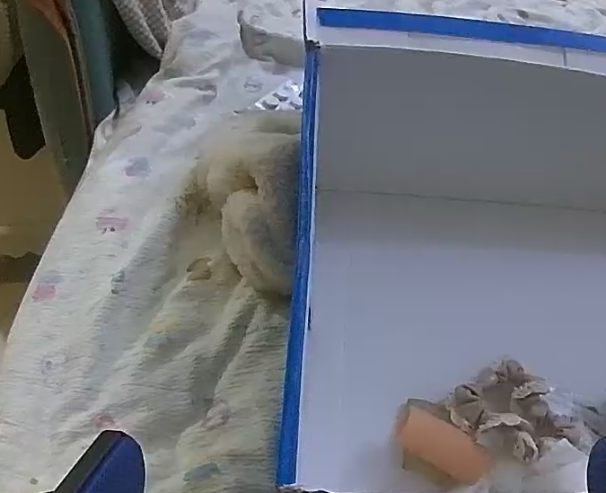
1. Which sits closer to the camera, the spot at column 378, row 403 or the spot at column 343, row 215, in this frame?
The spot at column 378, row 403.
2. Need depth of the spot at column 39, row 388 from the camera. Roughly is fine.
Around 314 millimeters.
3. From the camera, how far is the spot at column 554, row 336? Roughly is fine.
Around 320 millimeters.
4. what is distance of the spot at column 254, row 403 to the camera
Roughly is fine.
Around 307 millimeters.
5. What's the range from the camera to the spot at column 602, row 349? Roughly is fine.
Around 313 millimeters.
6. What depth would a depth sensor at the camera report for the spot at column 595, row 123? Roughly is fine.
Around 307 millimeters.
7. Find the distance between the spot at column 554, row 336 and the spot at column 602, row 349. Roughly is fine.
Around 35 millimeters.
